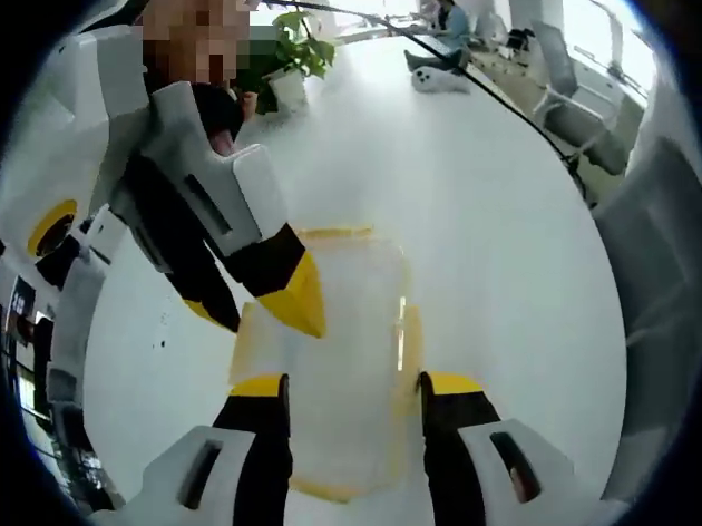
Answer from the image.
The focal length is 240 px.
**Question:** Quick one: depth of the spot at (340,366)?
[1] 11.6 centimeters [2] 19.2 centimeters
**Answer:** 2

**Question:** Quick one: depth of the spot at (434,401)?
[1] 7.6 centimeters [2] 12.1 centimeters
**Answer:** 1

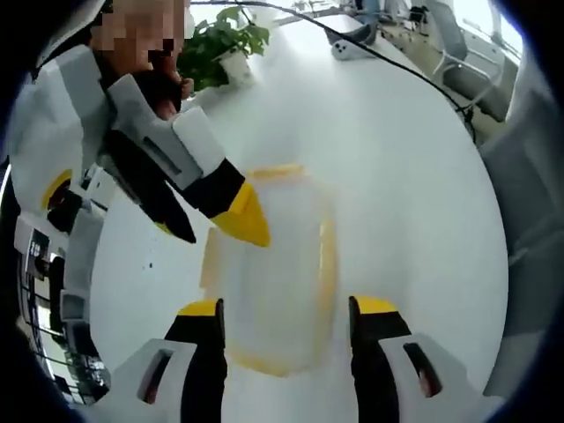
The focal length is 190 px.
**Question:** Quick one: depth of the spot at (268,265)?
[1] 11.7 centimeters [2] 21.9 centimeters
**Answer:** 2

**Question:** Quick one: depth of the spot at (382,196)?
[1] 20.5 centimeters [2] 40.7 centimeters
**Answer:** 1

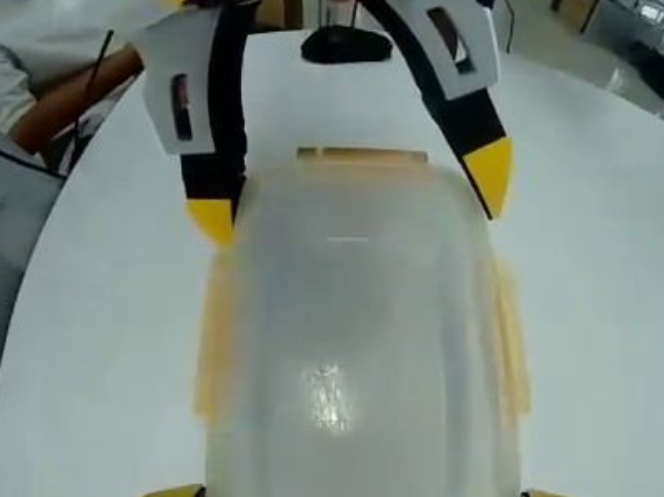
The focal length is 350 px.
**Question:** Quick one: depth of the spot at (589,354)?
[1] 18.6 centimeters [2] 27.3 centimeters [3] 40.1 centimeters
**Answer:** 1

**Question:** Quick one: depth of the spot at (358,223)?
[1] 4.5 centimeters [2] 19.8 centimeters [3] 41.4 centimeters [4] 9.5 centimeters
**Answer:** 2

